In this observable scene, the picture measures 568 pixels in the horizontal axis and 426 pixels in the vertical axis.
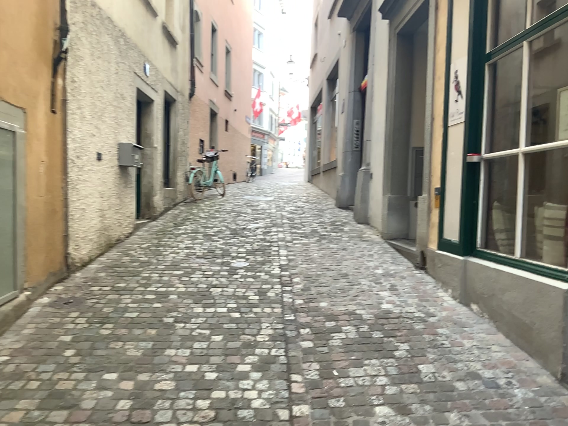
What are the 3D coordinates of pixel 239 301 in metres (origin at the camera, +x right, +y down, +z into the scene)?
(-0.33, 0.73, 3.93)

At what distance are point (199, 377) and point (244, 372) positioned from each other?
0.25m

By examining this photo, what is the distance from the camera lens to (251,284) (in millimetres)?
4406

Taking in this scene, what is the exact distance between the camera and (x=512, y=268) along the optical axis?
314 cm

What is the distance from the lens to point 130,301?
3852 mm

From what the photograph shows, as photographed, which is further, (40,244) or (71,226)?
(71,226)

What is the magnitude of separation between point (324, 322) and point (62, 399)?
1818mm

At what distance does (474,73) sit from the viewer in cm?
375

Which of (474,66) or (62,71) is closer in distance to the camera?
(474,66)

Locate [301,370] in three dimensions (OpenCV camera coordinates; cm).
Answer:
(13, 92, 278)

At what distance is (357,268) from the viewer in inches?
192

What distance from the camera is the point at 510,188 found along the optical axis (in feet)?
12.3

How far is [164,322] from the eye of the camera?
346 centimetres

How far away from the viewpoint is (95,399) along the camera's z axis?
7.99 feet

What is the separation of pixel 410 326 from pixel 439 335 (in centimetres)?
22

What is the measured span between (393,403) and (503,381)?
680mm

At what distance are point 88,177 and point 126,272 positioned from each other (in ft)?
3.61

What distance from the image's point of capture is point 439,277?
4277 mm

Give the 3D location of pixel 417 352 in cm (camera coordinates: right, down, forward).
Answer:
(87, 88, 299)

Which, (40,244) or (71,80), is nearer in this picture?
(40,244)

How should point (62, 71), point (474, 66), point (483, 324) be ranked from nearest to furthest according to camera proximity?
point (483, 324), point (474, 66), point (62, 71)

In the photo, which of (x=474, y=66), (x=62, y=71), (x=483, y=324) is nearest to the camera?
(x=483, y=324)

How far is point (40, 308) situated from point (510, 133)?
390cm
